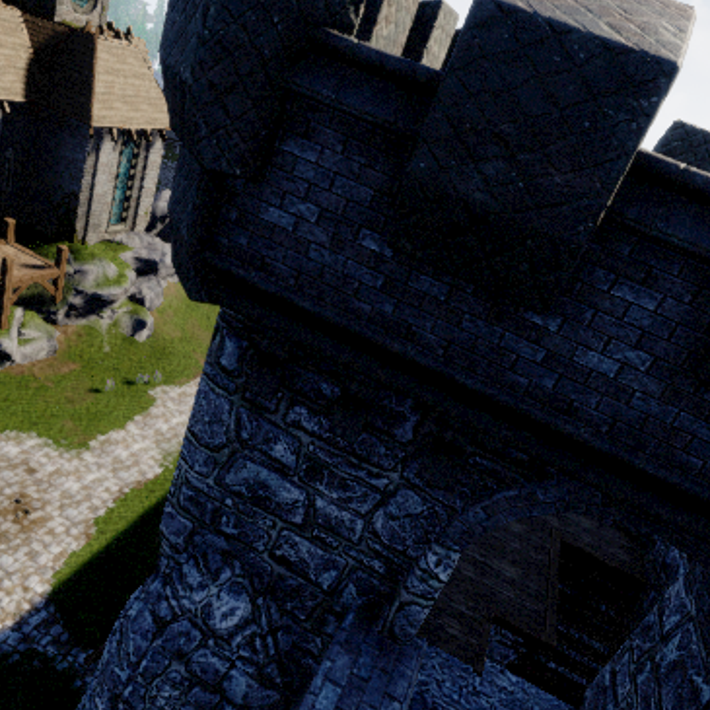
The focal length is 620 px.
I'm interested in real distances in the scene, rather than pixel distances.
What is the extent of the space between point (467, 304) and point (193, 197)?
261 cm

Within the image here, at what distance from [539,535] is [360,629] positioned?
688cm

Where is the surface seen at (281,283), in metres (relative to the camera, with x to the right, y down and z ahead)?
(-0.70, -0.65, 5.78)

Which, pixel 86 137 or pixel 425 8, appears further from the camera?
pixel 86 137

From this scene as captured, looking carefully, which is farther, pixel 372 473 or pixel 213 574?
pixel 213 574

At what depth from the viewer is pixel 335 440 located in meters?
6.66

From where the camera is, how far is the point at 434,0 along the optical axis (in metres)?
9.09

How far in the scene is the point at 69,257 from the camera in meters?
28.7

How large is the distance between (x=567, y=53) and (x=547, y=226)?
1.07 meters

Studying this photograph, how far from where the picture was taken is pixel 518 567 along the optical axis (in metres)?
11.6

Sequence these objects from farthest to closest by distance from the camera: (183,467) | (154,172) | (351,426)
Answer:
(154,172)
(183,467)
(351,426)

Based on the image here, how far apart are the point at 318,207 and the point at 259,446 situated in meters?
2.89

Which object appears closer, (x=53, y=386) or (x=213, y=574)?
(x=213, y=574)

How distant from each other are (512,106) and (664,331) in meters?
2.07

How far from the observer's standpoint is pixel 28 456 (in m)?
22.1

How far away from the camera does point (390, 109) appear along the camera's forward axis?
4998mm

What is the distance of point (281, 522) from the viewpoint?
23.7ft

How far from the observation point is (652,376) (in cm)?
502

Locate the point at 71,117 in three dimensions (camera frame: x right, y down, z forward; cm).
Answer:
(-1254, -1035, 2731)

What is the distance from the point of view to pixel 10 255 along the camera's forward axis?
24.4 metres

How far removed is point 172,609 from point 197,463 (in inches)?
78.3

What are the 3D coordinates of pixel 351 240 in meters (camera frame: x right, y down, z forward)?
(-0.05, -0.98, 5.45)

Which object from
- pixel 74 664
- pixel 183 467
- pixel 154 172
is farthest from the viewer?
pixel 154 172
